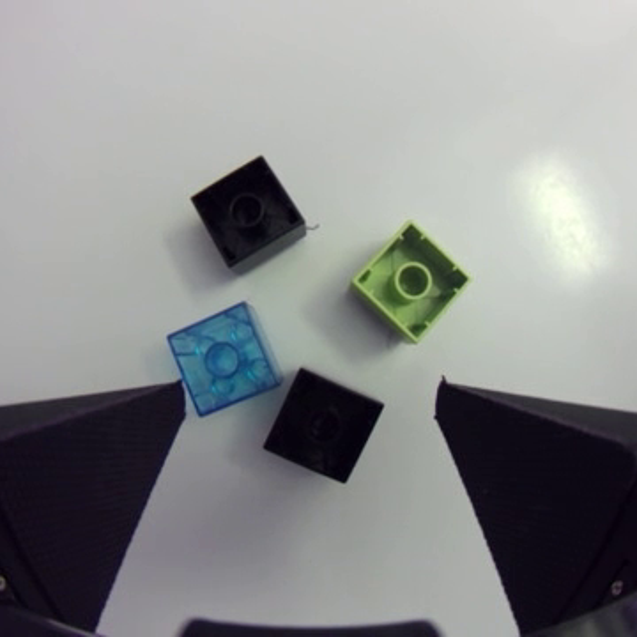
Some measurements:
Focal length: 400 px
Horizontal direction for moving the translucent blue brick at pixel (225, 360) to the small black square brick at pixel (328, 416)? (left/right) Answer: Right
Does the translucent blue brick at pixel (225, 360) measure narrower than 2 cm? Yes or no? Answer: No
